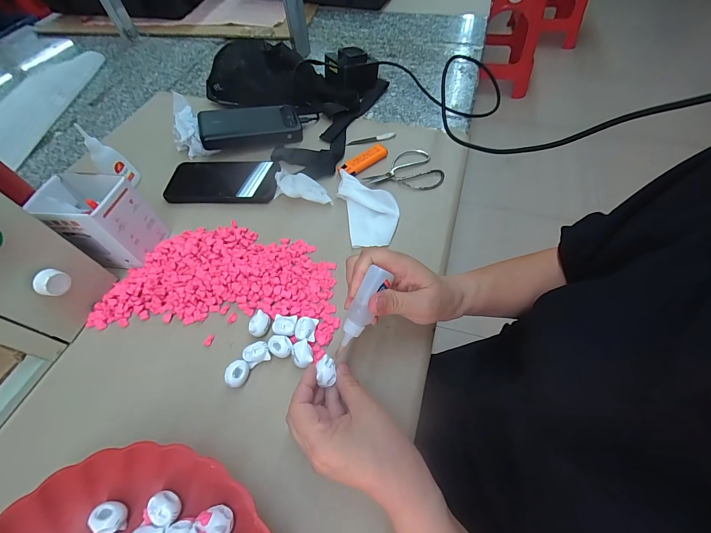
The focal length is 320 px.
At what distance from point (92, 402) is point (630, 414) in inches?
17.70

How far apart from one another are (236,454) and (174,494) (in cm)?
5.3

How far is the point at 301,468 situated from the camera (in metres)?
0.28

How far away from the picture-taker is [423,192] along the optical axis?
1.469 ft

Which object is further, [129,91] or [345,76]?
[129,91]

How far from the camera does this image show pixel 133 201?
0.37 meters

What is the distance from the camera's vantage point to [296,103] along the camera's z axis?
575 millimetres

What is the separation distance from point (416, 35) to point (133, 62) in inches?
26.23

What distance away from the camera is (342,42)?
74.3 centimetres

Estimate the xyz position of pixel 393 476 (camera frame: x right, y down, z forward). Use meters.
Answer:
(0.026, 0.148, 0.222)

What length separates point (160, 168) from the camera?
0.63 meters

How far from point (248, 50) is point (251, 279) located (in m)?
0.50

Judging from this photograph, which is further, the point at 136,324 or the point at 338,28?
the point at 338,28

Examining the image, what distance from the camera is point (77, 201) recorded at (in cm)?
38.5

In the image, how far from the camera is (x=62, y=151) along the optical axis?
56.3 centimetres

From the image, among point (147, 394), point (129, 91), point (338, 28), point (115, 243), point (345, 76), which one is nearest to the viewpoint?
point (147, 394)

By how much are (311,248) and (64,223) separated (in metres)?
0.26

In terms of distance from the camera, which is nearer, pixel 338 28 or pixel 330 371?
pixel 330 371

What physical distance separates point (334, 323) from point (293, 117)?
0.37m

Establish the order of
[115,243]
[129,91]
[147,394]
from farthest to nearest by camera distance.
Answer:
[129,91], [115,243], [147,394]

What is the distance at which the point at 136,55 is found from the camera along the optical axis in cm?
76.4

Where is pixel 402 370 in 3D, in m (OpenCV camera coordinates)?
(0.047, 0.104, 0.317)

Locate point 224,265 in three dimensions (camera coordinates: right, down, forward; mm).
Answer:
(-155, -1, 373)
